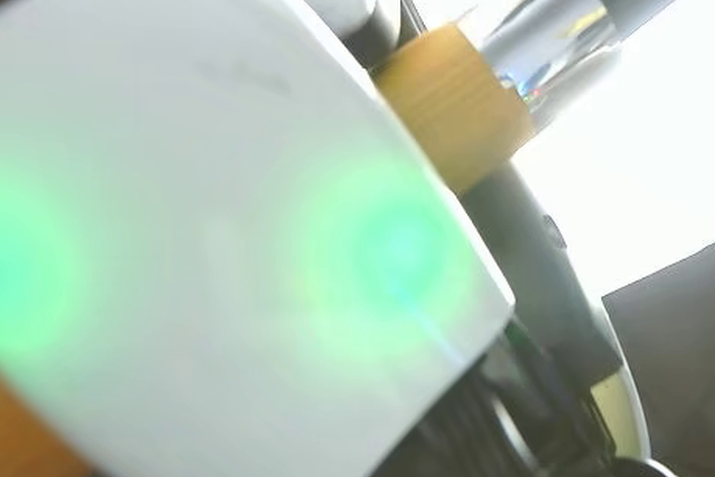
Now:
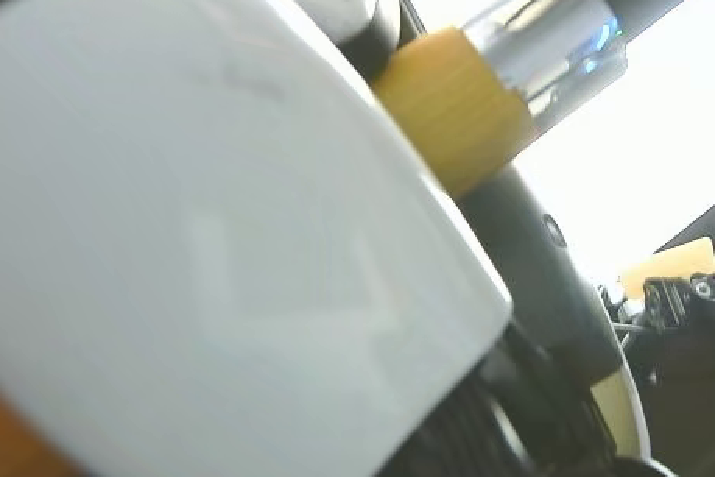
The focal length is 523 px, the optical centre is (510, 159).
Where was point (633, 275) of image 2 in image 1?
hidden
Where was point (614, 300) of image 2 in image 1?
hidden
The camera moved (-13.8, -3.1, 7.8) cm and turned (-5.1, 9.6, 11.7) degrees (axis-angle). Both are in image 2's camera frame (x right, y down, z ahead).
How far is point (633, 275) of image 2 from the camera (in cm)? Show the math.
Same point in image 1: hidden, so can't triangulate
Depth ≈ 35.6 cm
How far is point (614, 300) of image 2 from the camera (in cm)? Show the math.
Same point in image 1: hidden, so can't triangulate
Depth ≈ 35.7 cm
